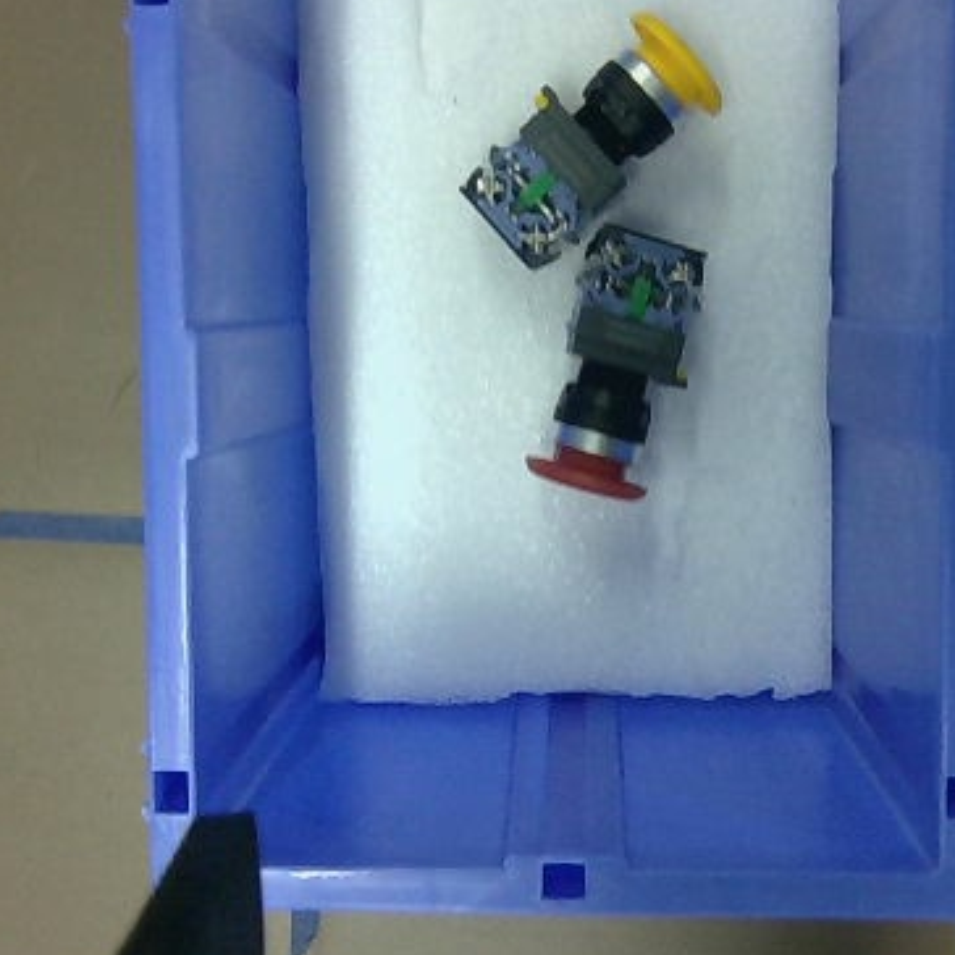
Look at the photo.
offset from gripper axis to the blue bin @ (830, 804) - right: 6.7 cm, then down: 6.7 cm
